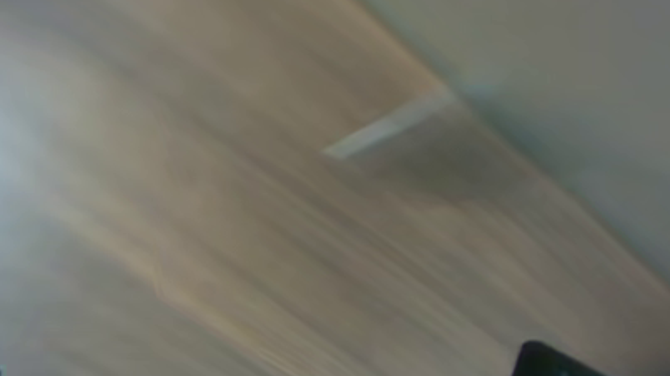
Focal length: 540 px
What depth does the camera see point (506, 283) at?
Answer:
0.594 m
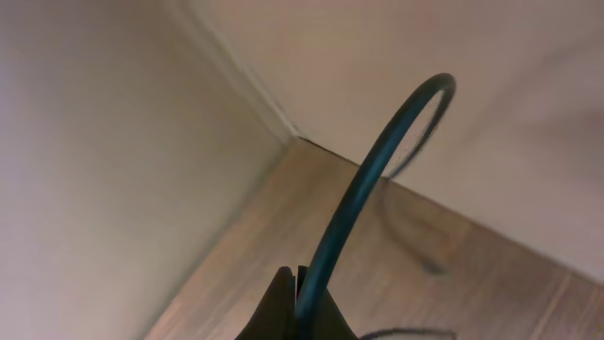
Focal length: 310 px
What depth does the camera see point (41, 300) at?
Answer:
0.470 m
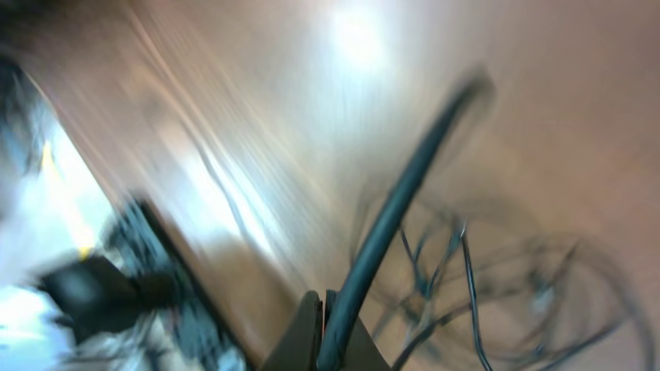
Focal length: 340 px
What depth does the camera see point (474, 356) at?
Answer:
0.337 m
